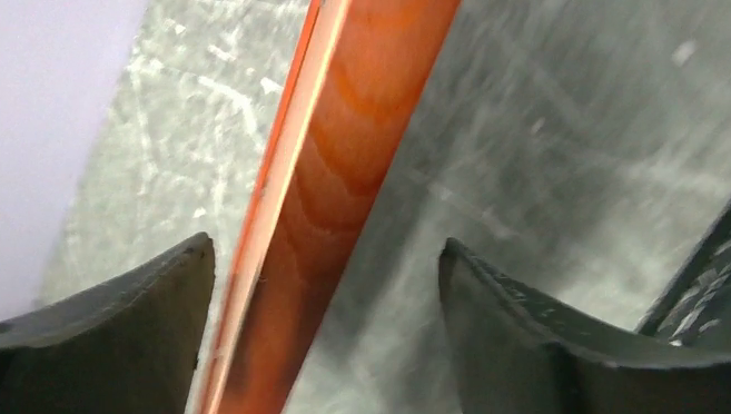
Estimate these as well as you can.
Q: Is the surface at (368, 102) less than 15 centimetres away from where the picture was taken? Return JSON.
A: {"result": true}
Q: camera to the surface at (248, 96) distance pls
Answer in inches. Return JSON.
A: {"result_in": 21.6}
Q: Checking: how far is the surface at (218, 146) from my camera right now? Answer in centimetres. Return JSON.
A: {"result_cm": 57.0}
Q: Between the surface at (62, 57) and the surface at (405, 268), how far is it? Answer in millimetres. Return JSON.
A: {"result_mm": 547}
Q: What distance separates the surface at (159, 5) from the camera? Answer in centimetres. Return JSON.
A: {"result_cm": 64.9}
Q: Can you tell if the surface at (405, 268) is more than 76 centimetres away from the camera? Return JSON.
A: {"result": false}
